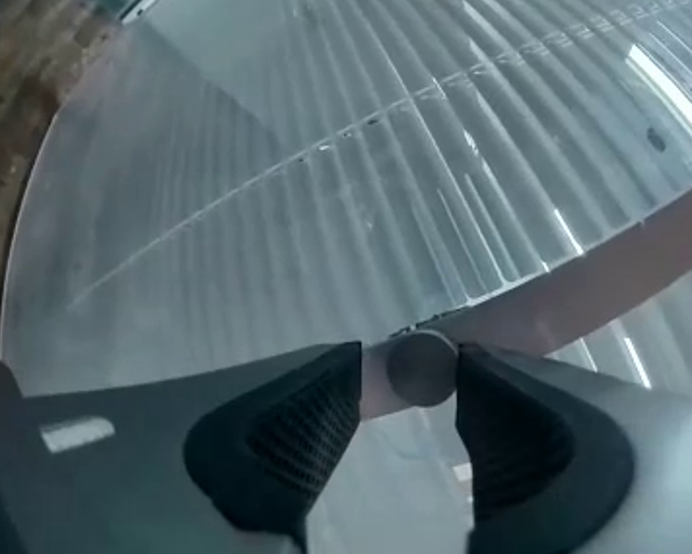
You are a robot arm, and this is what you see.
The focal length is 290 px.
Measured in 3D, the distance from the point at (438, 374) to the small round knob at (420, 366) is 7 millimetres.
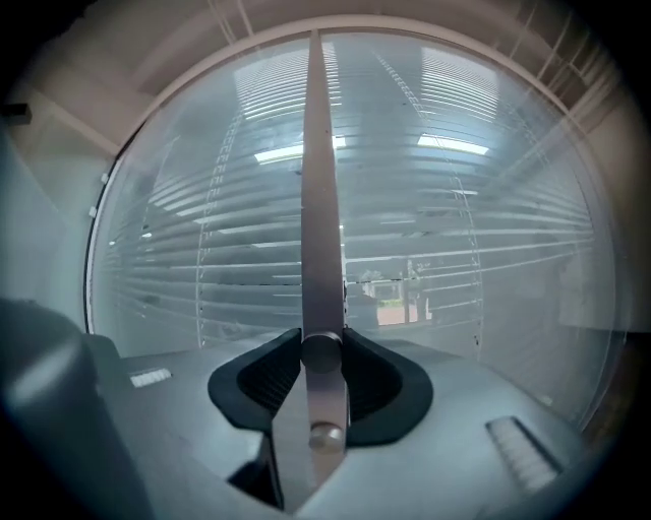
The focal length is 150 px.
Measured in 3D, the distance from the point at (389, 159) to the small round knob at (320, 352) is 223 millimetres.
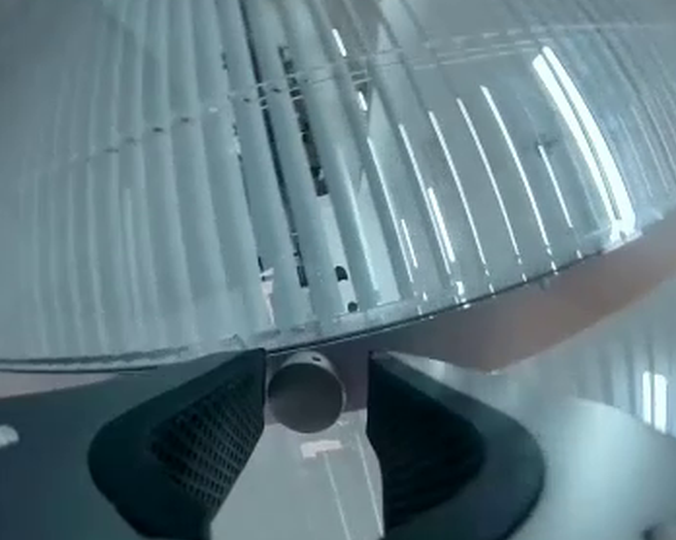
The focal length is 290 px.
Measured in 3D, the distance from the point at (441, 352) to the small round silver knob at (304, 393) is 71 millimetres.
